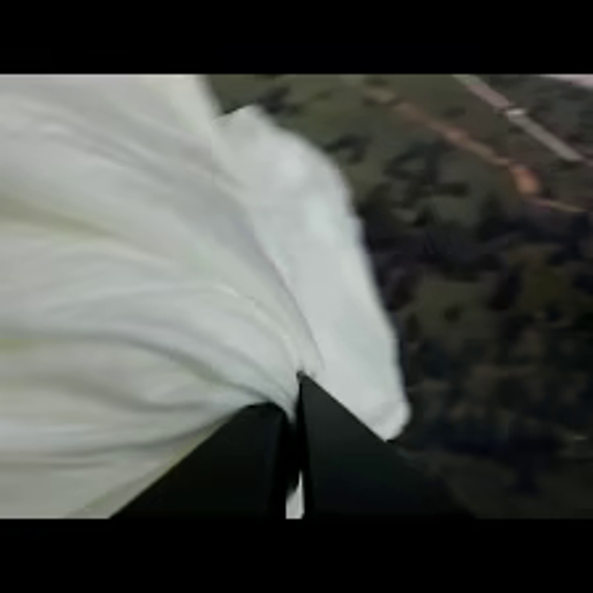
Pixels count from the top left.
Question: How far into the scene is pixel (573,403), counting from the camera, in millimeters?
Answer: ~336 millimeters.

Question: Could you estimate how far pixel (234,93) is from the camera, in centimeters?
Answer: ~33.0 centimeters.

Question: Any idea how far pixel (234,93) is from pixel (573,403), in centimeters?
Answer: ~24.2 centimeters.

